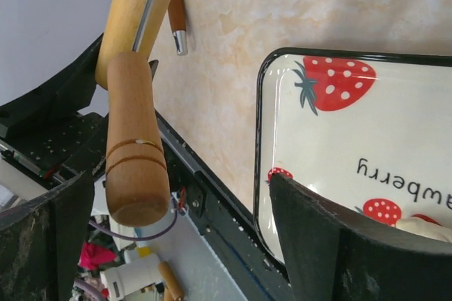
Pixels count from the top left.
How much distance lies between the wooden roller at x=137, y=184 and the tray at x=371, y=120, point to point?
A. 1.840 m
B. 0.222 m
C. 0.909 m
D. 0.449 m

B

For a two-finger grasp, how wide is the wooden roller at x=137, y=184?
A. 0.026 m
B. 0.015 m

A

Along the viewing direction, how far away is the tray at x=371, y=120?
A. 0.256 m
B. 0.462 m
C. 0.835 m

A

